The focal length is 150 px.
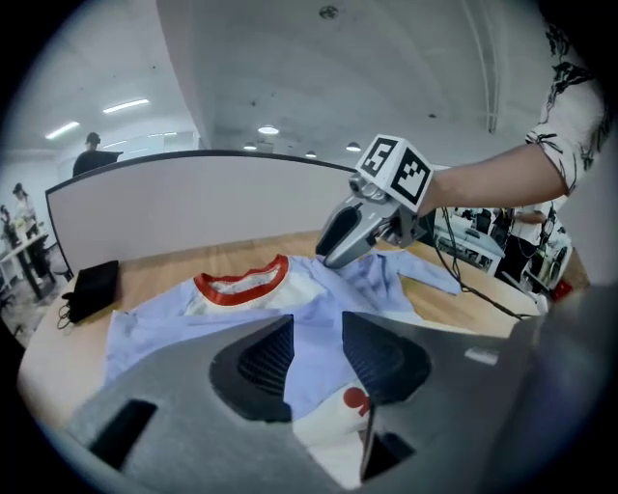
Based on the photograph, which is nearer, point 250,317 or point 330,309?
point 250,317

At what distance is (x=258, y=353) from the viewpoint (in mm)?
63

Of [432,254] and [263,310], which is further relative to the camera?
[432,254]

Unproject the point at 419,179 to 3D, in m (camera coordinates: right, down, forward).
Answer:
(0.124, -0.075, 0.141)

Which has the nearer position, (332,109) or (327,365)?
(327,365)

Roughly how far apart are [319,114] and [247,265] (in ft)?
18.111

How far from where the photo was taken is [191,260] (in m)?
0.282

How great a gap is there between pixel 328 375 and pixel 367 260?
9.49 inches

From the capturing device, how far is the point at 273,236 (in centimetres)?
45.4

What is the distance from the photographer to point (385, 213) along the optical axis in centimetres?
16.1

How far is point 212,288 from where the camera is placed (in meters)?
0.211

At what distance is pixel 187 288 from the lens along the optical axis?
197 mm

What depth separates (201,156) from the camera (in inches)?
10.31

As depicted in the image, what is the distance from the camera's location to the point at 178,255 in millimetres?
291

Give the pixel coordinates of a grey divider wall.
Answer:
(173, 207)

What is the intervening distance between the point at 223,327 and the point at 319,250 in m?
0.175

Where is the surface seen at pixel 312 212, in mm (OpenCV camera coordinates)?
(-4, -110, 509)

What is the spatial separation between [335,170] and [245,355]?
1.801 feet
